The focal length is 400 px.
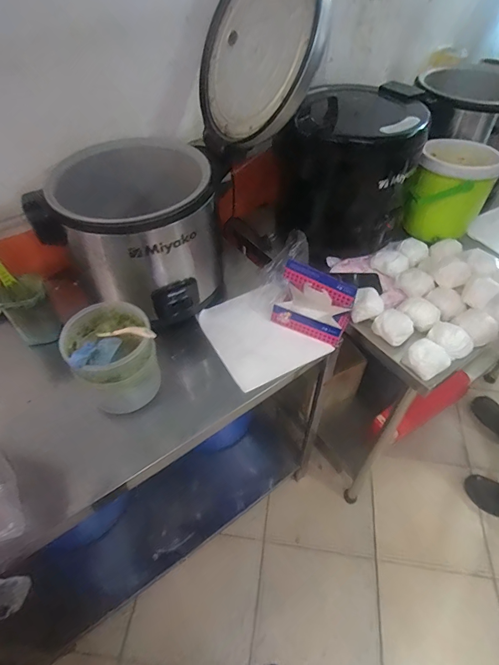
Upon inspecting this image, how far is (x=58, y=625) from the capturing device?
1167 millimetres

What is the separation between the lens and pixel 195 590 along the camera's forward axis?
1.312 metres

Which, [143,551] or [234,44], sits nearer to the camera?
[234,44]

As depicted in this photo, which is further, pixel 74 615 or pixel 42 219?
pixel 74 615

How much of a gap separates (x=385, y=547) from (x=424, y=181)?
1.243 meters

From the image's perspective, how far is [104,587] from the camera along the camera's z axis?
123.7cm

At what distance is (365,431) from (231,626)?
0.796 meters

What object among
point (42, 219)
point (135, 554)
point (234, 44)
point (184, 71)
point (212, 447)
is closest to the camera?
point (42, 219)

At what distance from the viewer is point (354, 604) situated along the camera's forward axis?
130.9cm

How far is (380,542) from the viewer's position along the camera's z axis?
1461 mm

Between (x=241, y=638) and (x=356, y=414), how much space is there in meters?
0.834

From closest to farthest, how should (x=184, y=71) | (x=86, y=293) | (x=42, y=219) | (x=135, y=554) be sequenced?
(x=42, y=219)
(x=184, y=71)
(x=86, y=293)
(x=135, y=554)

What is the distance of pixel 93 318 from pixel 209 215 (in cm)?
34.4

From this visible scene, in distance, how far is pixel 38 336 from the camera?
951mm

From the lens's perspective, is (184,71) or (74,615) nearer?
(184,71)

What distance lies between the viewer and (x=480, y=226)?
1.229 meters

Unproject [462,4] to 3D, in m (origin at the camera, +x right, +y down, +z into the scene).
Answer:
(0.751, -1.155, 1.413)

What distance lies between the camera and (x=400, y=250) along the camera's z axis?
1124 mm

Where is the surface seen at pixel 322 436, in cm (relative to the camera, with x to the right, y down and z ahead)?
(29.3, 41.4, 159.9)

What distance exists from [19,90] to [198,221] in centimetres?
37.6

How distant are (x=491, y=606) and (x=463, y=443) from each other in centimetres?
61.2

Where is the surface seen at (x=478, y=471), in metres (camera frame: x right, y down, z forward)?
(0.928, 0.564, 1.625)

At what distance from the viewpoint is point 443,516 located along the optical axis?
148.4 centimetres
